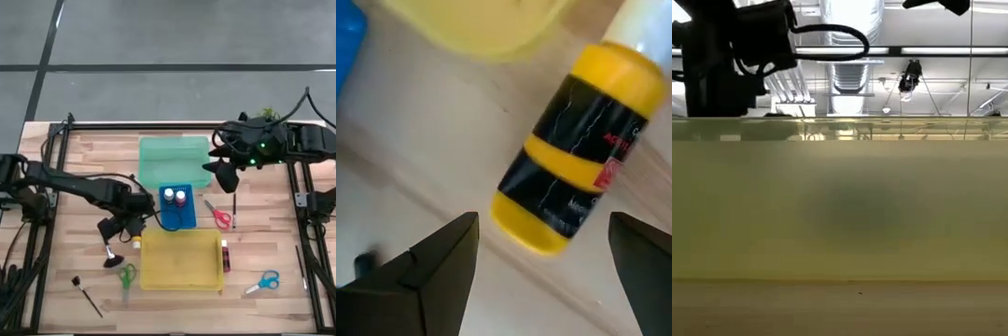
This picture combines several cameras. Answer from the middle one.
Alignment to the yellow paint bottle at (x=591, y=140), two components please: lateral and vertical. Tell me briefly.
15 mm to the right and 30 mm up.
